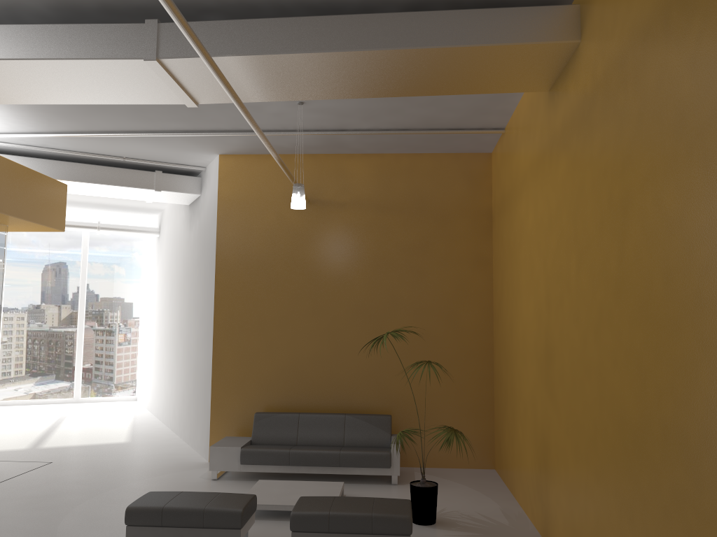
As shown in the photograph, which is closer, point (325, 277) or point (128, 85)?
point (128, 85)

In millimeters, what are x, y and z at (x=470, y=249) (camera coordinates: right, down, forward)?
(1615, -267, 8921)

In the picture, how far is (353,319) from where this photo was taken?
8.93 meters

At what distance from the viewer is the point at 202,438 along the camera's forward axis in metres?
9.27

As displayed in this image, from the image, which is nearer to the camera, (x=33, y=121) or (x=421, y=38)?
(x=421, y=38)

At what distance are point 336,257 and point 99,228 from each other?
6970 millimetres

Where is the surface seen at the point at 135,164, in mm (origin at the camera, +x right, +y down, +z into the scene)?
(-3566, -1663, 9929)

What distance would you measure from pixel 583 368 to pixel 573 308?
51 cm

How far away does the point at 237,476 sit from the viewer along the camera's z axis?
26.4 ft

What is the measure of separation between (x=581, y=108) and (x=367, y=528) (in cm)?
371

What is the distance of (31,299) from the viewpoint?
1518 centimetres

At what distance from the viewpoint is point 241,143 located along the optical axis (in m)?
8.73

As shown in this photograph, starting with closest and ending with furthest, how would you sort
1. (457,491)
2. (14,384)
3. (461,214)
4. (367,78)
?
(367,78), (457,491), (461,214), (14,384)

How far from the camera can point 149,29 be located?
4855mm

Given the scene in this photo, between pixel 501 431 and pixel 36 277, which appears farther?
pixel 36 277

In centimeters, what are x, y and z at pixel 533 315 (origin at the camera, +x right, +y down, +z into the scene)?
(176, 47, 624)

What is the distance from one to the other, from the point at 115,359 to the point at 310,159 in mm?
9546

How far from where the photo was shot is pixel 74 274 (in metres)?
15.6

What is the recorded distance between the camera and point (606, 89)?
161 inches

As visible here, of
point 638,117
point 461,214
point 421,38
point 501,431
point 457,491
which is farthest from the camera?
point 461,214

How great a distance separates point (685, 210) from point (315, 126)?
566 centimetres

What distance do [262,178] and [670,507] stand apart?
7264 mm

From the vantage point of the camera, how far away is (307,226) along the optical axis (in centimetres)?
910
